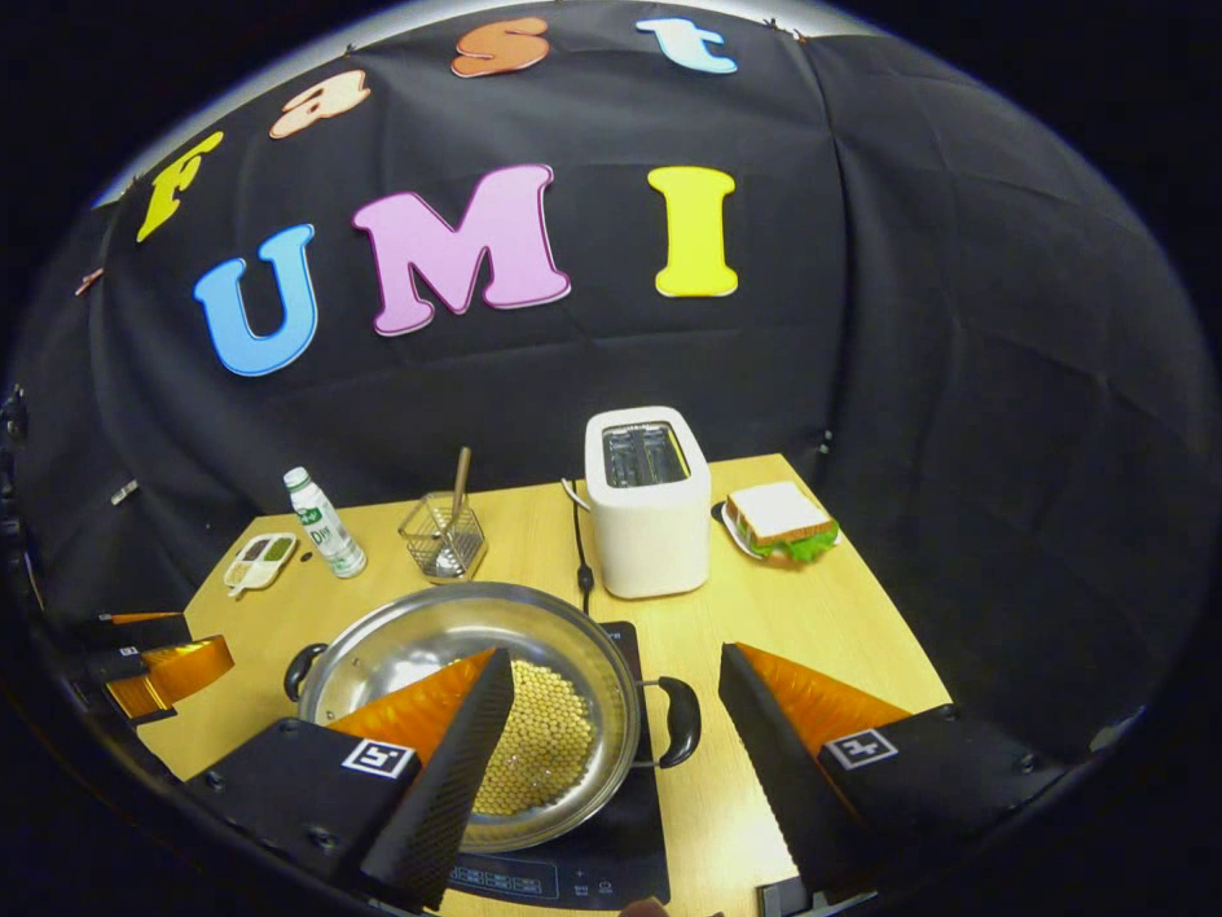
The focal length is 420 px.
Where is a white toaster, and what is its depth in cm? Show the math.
Position in the image: (645, 510)
Opposite edges: (585, 505), (711, 499)
Span in pixels = √((711 - 585)² + (505 - 499)²) = 126 px
True span ≈ 12.4 cm
Distance from the camera = focal length · true span / span in pixels = 420 · 12.4 / 126 = 41.3 cm
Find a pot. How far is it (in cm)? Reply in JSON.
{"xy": [413, 640], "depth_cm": 32.2}
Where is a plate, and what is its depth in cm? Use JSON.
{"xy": [738, 538], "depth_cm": 53.5}
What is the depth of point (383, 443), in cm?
79.8
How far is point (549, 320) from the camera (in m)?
0.72
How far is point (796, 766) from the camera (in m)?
0.07
